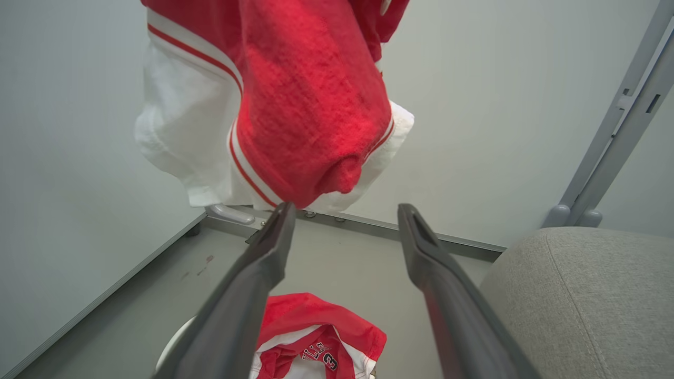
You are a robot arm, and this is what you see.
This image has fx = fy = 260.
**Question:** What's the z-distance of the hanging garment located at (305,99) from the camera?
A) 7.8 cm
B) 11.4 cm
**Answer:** B

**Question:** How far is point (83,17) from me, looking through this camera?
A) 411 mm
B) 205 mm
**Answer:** A

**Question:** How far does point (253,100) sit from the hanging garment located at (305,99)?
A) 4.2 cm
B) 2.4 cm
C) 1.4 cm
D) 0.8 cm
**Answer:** B

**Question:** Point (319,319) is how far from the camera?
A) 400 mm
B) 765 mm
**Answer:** A

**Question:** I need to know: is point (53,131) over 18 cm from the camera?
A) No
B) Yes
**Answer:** B

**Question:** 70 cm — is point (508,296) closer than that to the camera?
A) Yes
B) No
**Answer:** A

